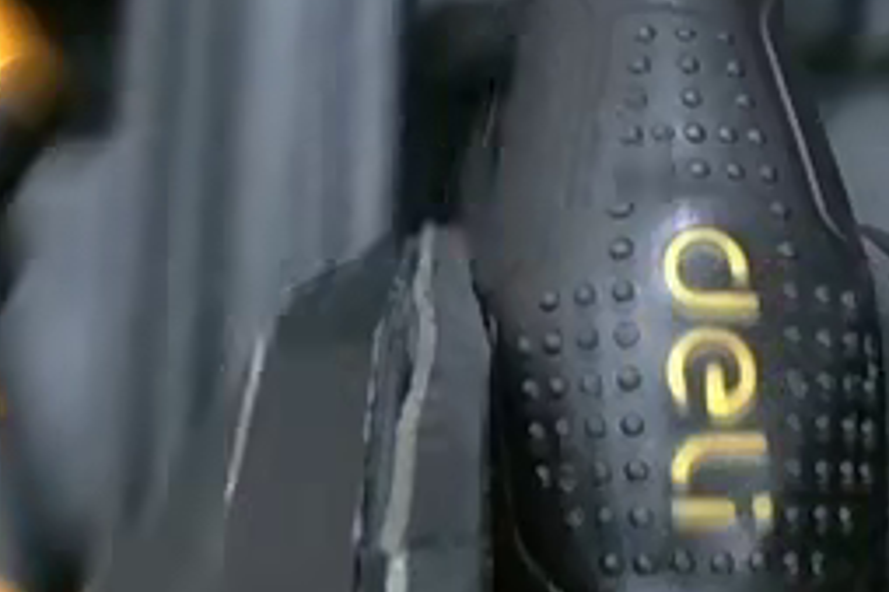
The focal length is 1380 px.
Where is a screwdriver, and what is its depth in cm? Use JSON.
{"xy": [673, 274], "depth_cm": 7.7}
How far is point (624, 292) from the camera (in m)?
0.077
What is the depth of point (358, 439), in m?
0.066
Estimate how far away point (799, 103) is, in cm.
8.6
